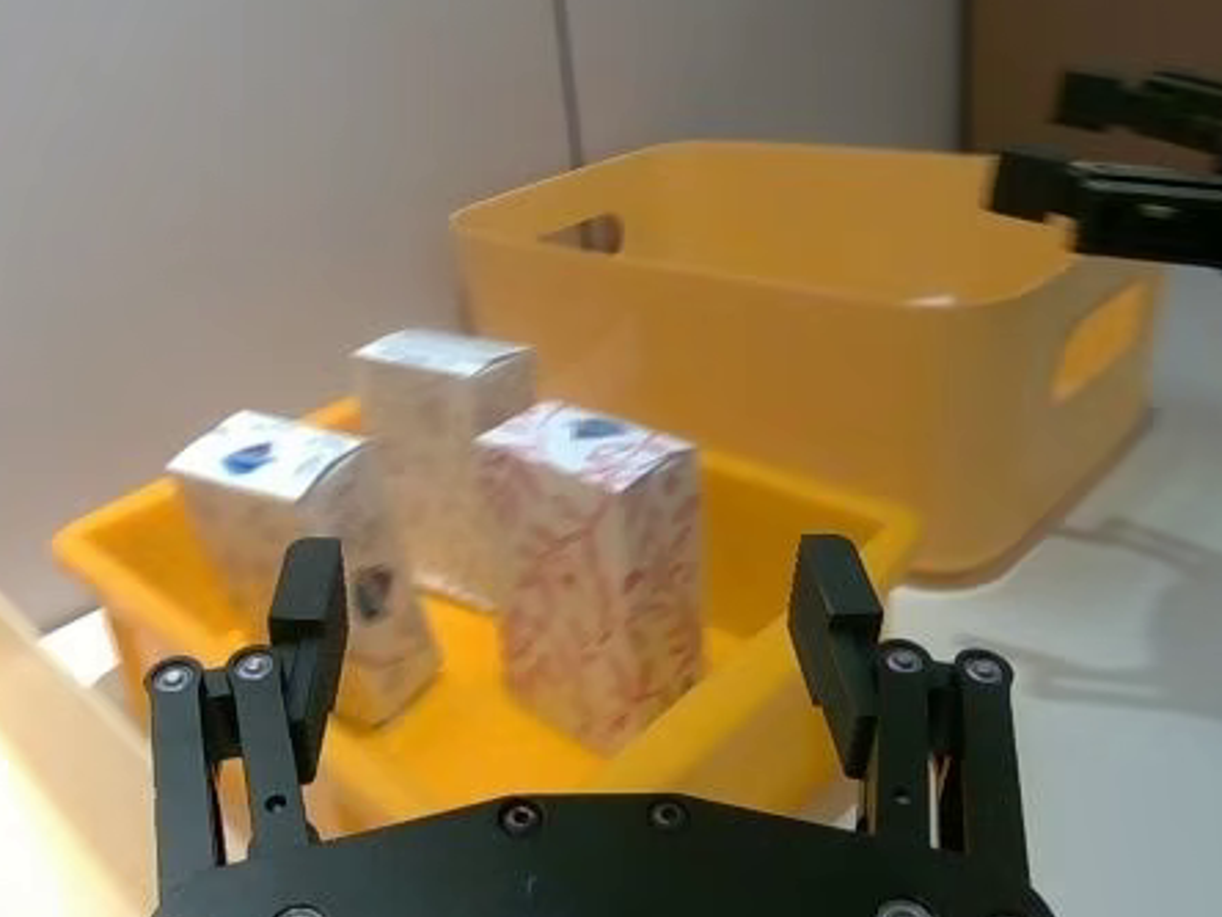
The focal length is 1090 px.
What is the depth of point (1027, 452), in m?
0.411
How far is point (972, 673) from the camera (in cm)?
15.4
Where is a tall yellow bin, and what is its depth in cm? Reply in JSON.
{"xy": [796, 307], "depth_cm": 39.1}
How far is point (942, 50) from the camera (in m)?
0.869
